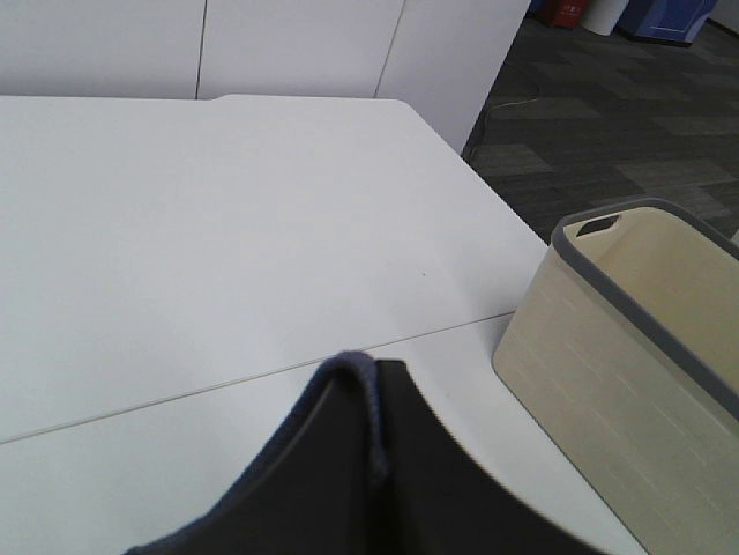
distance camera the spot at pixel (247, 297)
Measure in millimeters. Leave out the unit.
688
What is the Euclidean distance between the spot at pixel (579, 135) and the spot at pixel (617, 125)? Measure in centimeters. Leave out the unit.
43.6
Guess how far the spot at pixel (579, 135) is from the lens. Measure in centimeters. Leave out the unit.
322.5
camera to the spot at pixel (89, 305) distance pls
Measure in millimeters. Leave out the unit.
617
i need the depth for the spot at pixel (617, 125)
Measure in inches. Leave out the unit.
137.4
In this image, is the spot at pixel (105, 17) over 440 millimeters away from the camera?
yep
